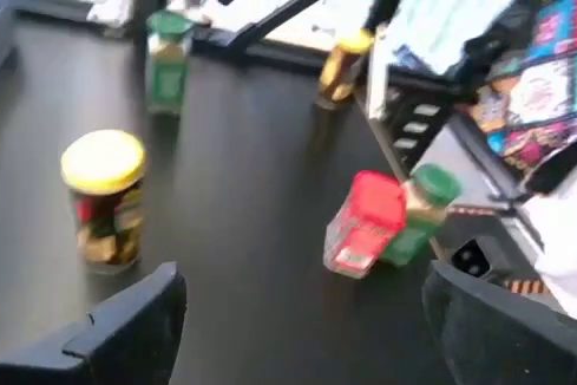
The forward distance from the fingertips along the approach axis to the yellow lid at pixel x=104, y=157 is 5.9 inches.
The horizontal offset in the image from the tool tip to the yellow lid at pixel x=104, y=157 is 4.6 inches left.
The TCP must translate sideways to align with the green-lidded jar at pixel x=432, y=188, by 5.3 inches right.
